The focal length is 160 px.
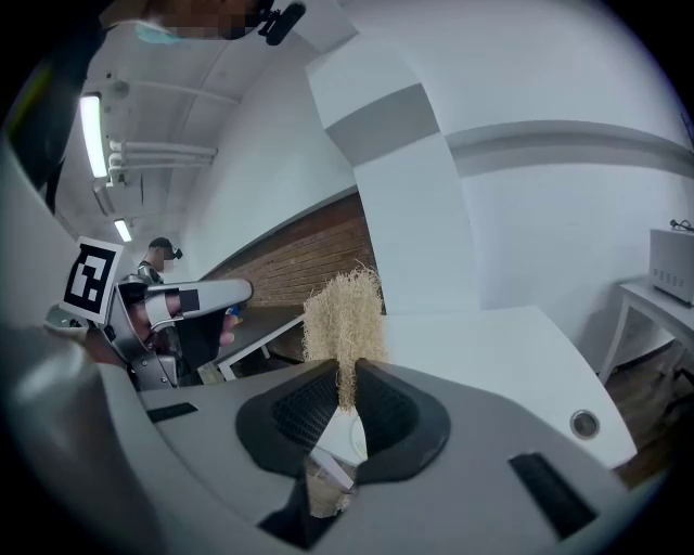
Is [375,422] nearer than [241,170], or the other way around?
[375,422]

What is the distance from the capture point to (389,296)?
710 mm

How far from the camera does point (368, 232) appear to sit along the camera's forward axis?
87.4 centimetres

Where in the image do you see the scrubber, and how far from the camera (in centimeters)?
(344, 318), 11.5 centimeters

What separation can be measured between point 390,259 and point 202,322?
0.636 meters

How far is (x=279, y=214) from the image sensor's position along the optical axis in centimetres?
99.4

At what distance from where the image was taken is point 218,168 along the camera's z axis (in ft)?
4.254

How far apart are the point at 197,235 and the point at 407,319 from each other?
3062 millimetres

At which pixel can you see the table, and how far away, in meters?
[488,347], 0.350 meters

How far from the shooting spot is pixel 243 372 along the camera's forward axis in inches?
66.46

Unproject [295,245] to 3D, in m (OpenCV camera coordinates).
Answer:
(-0.396, -0.244, 1.171)

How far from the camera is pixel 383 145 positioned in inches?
20.81

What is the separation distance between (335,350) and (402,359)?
0.402 meters

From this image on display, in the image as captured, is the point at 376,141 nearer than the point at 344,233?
Yes

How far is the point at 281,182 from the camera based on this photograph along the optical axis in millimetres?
921

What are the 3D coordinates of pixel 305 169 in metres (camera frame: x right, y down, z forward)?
(-0.247, -0.618, 0.814)

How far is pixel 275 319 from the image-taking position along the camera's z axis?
114.0 centimetres

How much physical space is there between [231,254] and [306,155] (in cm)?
127.8

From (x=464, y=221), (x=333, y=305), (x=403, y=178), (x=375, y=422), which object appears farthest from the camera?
(x=403, y=178)
